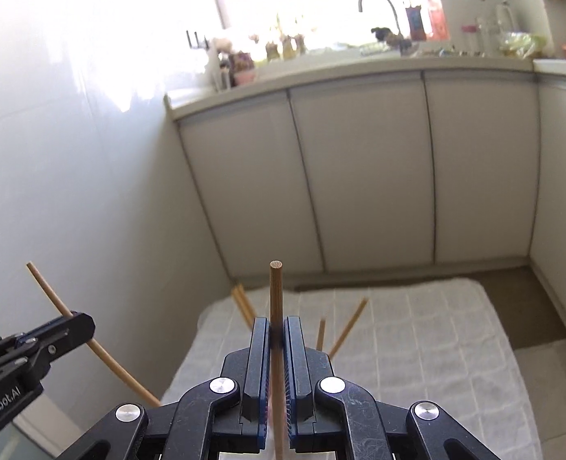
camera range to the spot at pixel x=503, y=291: 844 mm
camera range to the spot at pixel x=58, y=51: 470 mm
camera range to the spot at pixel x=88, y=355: 525 mm
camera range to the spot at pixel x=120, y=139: 691 mm
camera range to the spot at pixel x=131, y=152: 733 mm
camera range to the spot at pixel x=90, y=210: 592 mm
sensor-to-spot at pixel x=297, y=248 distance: 1044 mm
